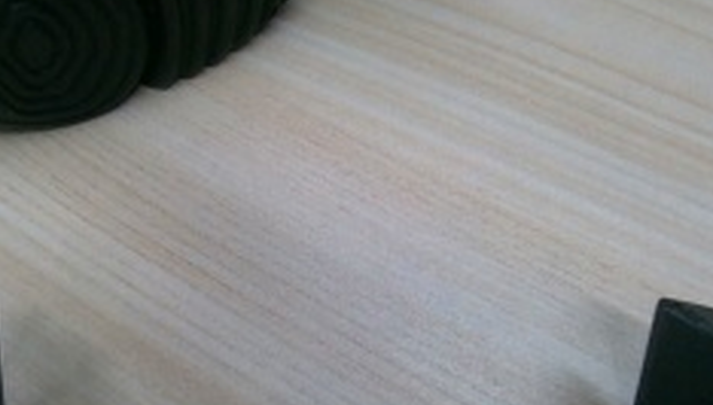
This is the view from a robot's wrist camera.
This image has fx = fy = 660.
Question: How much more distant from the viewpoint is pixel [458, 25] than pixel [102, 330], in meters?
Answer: 0.044 metres

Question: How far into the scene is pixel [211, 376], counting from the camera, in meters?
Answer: 0.099 metres

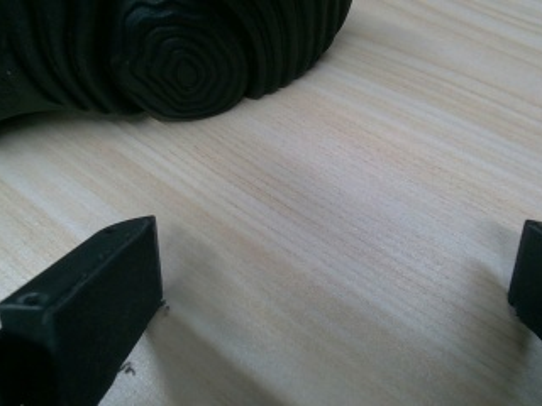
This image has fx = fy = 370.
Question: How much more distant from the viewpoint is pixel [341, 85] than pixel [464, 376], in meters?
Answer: 0.044 metres

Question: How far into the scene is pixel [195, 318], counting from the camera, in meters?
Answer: 0.099 metres

